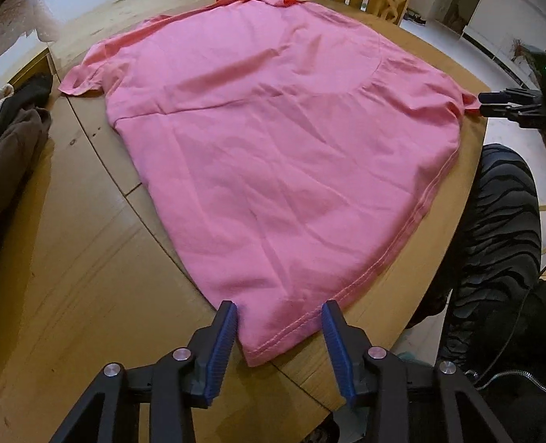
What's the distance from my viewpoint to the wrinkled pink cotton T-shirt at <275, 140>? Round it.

Approx. 0.17 m

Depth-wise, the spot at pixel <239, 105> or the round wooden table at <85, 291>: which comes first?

The round wooden table at <85, 291>

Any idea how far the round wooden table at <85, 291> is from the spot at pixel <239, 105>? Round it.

Approx. 0.19 m

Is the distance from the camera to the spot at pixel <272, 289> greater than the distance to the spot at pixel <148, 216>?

No

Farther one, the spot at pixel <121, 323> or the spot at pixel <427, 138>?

The spot at pixel <427, 138>

